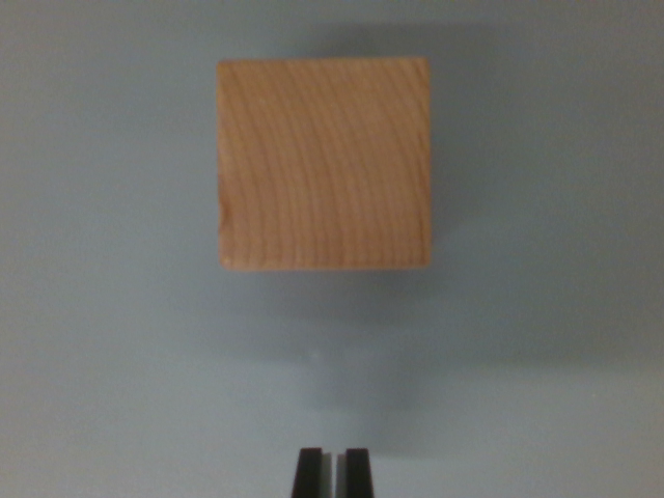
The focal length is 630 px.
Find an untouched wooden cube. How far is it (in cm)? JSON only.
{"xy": [324, 137], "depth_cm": 13.2}
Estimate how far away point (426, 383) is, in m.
0.18
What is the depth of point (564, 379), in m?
0.18
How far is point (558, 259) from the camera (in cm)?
17.6
